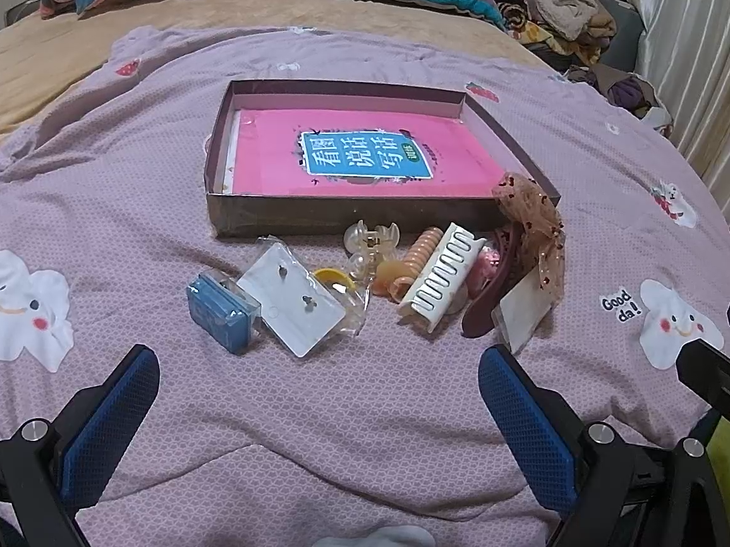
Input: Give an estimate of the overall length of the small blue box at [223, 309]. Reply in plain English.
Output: The span of the small blue box at [223, 309] along its longest direction is 4.8 centimetres.
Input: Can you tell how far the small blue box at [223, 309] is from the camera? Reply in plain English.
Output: From the viewpoint of this photo, the small blue box at [223, 309] is 21.6 centimetres away.
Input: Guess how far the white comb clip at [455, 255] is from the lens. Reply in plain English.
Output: Looking through the camera, the white comb clip at [455, 255] is about 24.3 centimetres away.
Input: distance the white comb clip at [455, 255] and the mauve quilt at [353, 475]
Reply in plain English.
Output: The white comb clip at [455, 255] and the mauve quilt at [353, 475] sit about 15.0 centimetres from each other.
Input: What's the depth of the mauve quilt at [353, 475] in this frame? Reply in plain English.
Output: The mauve quilt at [353, 475] appears at a camera distance of 17.3 centimetres.
